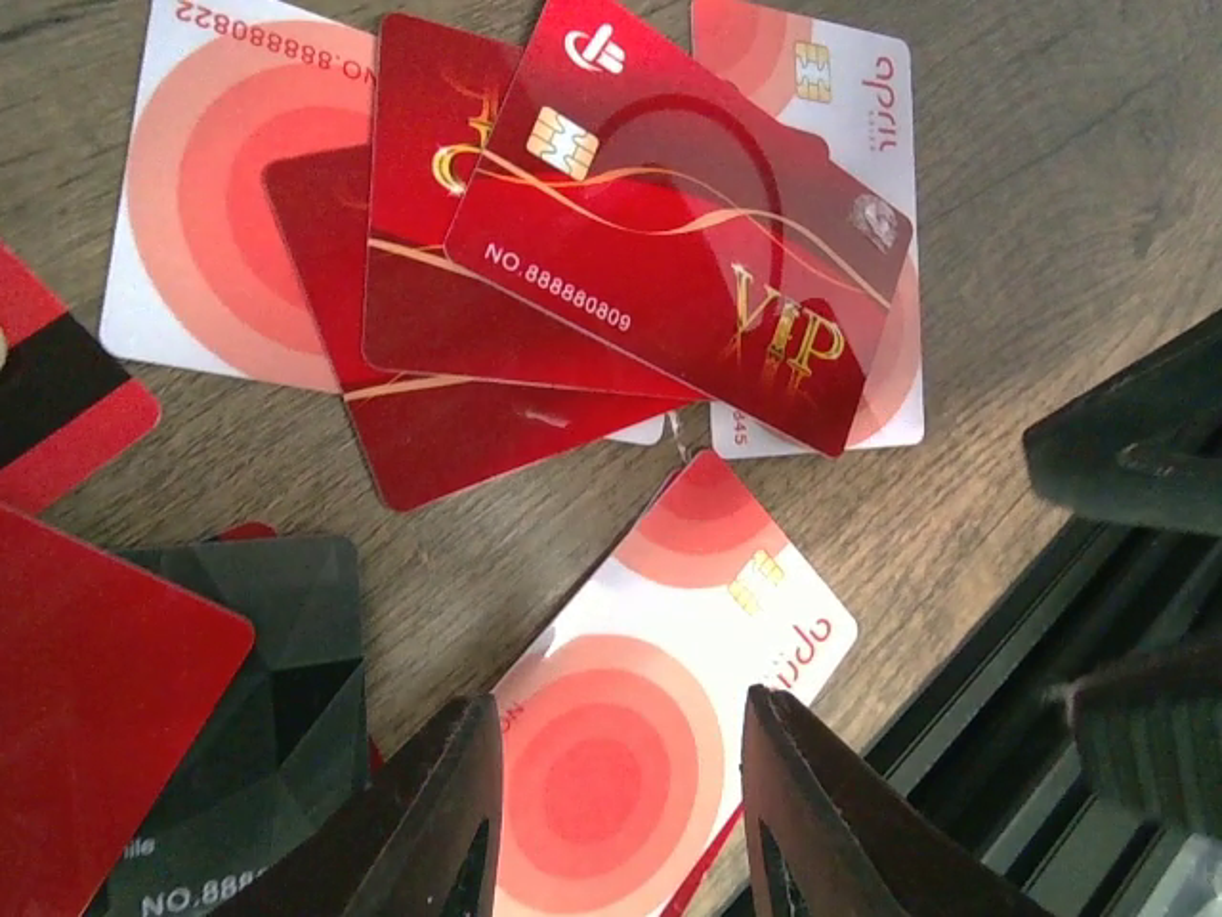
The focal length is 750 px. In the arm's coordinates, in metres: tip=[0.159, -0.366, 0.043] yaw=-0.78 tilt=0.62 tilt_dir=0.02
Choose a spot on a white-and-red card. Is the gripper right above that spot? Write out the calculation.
White-and-red card: at (650, 765)
Spot straight below the gripper: (535, 673)
Gap right in the image: about 0.021 m
Gap up in the image: about -0.020 m
Image right, in the arm's axes = (cos(yaw), sin(yaw)) = (cos(-0.78), sin(-0.78)) = (0.711, -0.703)
Image up, in the arm's axes = (-sin(yaw), cos(yaw)) = (0.703, 0.711)
Move = gap right * image right + gap up * image up = 0.021 * (0.711, -0.703) + (-0.020) * (0.703, 0.711) = (0.001, -0.029) m
Target = tip + move = (0.159, -0.366) + (0.001, -0.029) = (0.160, -0.395) m
Distance to move = sqrt(0.001^2 + (-0.029)^2) = 0.029 m
Lined up (within 0.02 m)? 0.029 >= 0.02, so no
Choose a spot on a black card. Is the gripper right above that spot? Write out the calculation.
Black card: at (249, 765)
Spot straight below the gripper: (535, 673)
Gap right in the image: about -0.043 m
Gap up in the image: about -0.008 m
Image right, in the arm's axes = (cos(yaw), sin(yaw)) = (cos(-0.78), sin(-0.78)) = (0.711, -0.703)
Image up, in the arm's axes = (-sin(yaw), cos(yaw)) = (0.703, 0.711)
Move = gap right * image right + gap up * image up = -0.043 * (0.711, -0.703) + (-0.008) * (0.703, 0.711) = (-0.036, 0.025) m
Target = tip + move = (0.159, -0.366) + (-0.036, 0.025) = (0.123, -0.341) m
Distance to move = sqrt((-0.036)^2 + 0.025^2) = 0.044 m
Lined up (within 0.02 m)? 0.044 >= 0.02, so no
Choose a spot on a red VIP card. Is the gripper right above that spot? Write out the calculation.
Red VIP card: at (688, 249)
Spot straight below the gripper: (535, 673)
Gap right in the image: about 0.028 m
Gap up in the image: about 0.073 m
Image right, in the arm's axes = (cos(yaw), sin(yaw)) = (cos(-0.78), sin(-0.78)) = (0.711, -0.703)
Image up, in the arm's axes = (-sin(yaw), cos(yaw)) = (0.703, 0.711)
Move = gap right * image right + gap up * image up = 0.028 * (0.711, -0.703) + 0.073 * (0.703, 0.711) = (0.071, 0.032) m
Target = tip + move = (0.159, -0.366) + (0.071, 0.032) = (0.230, -0.334) m
Distance to move = sqrt(0.071^2 + 0.032^2) = 0.078 m
Lined up (within 0.02 m)? 0.078 >= 0.02, so no
